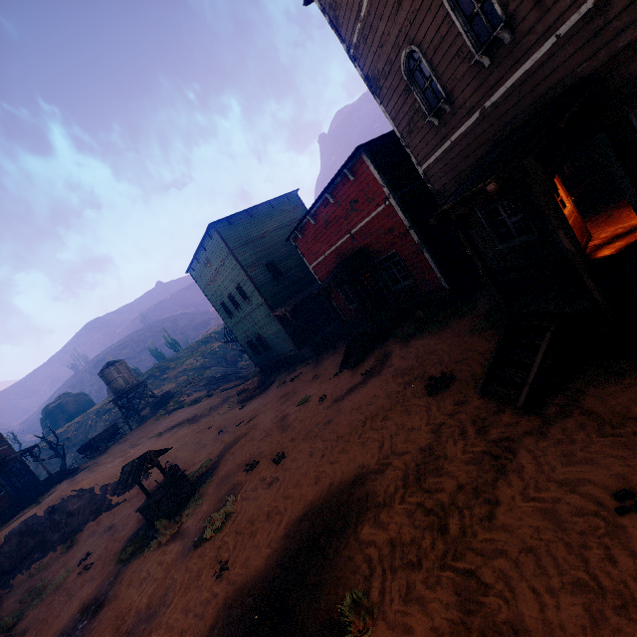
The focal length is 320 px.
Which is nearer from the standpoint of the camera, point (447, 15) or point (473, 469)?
point (473, 469)

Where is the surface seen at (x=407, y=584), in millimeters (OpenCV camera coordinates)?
(1170, 3497, 4184)

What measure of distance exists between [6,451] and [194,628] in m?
32.3

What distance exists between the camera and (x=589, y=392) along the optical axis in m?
5.14

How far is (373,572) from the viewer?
4.62m

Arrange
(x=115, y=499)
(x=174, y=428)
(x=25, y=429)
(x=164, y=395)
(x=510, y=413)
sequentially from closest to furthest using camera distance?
1. (x=510, y=413)
2. (x=115, y=499)
3. (x=174, y=428)
4. (x=164, y=395)
5. (x=25, y=429)

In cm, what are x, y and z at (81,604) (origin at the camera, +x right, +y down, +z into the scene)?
(-713, 859, 956)

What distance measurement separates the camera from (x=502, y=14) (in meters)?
5.57

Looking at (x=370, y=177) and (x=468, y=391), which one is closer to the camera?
(x=468, y=391)

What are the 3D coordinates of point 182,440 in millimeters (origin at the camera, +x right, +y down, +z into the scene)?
(-8745, 7848, 20500)

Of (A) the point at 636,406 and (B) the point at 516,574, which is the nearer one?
(B) the point at 516,574

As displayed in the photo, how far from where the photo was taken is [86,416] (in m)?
45.0

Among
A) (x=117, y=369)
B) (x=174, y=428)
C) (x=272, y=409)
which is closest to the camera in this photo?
(x=272, y=409)

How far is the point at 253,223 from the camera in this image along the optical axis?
22672mm

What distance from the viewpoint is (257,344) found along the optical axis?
25.9 meters

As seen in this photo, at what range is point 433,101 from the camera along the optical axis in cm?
827

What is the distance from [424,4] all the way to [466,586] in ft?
33.6

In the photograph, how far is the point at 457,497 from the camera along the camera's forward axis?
16.1ft

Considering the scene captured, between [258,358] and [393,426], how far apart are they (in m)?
20.6

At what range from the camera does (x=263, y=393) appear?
21469 millimetres

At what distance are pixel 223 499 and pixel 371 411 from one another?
5.41 m

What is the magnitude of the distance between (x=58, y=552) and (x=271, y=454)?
1434cm

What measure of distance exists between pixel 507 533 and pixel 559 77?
7190mm
